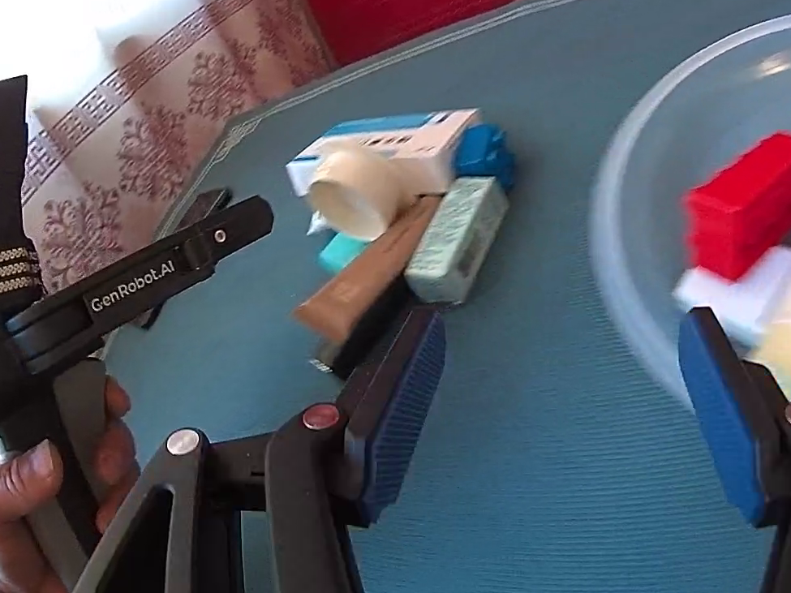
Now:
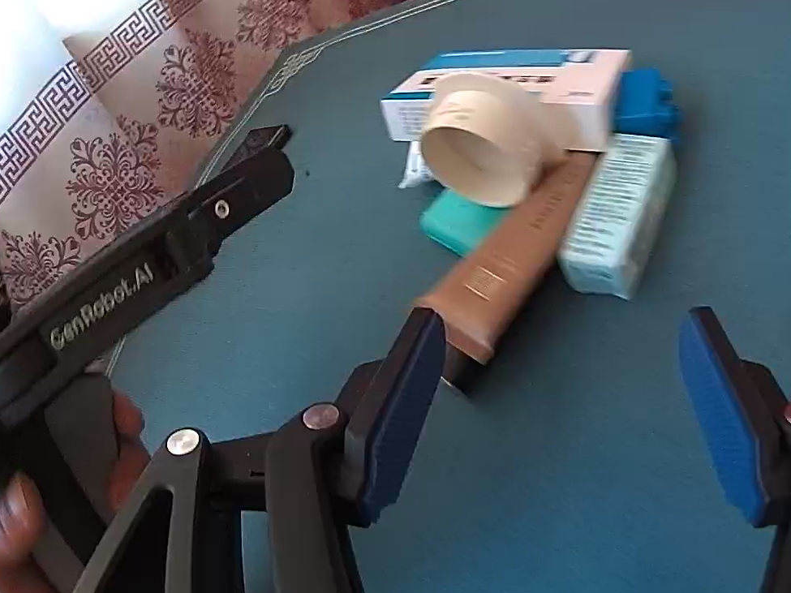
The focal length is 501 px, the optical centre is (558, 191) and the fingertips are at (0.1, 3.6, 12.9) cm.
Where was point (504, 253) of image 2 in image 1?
[362, 272]
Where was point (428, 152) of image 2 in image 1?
[318, 201]
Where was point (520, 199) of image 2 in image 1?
[381, 233]
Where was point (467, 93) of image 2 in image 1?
[340, 154]
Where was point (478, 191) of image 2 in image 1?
[353, 229]
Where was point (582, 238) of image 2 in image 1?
[421, 258]
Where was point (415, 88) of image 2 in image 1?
[313, 152]
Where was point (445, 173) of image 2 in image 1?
[333, 218]
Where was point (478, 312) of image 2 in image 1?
[339, 313]
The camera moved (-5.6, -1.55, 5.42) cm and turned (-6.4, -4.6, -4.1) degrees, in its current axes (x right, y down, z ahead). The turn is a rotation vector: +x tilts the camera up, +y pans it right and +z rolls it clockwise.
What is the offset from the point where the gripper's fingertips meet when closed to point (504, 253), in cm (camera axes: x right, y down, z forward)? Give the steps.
In image 1: (362, 272)
Lens distortion: too large to triangulate
Depth by eye ≈ 17.8 cm
Right of the camera = (x - centre x) × depth / focal length = (504 - 558) × 17.8 / 501 = -1.9 cm
Down from the camera = (y - centre y) × depth / focal length = (253 - 191) × 17.8 / 501 = 2.2 cm
From the fingertips = (right, down, depth) - fingertips = (-1.9, 2.2, 17.8) - (0.1, 3.6, 12.9) = (-2.0, -1.4, 4.9) cm
Between the fingers? no
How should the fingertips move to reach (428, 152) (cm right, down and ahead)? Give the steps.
In image 1: (318, 201)
Lens distortion: too large to triangulate
Depth by eye ≈ 19.9 cm
Right of the camera = (x - centre x) × depth / focal length = (428 - 558) × 19.9 / 501 = -5.2 cm
Down from the camera = (y - centre y) × depth / focal length = (152 - 191) × 19.9 / 501 = -1.5 cm
From the fingertips = (right, down, depth) - fingertips = (-5.2, -1.5, 19.9) - (0.1, 3.6, 12.9) = (-5.3, -5.1, 7.0) cm
Between the fingers? no
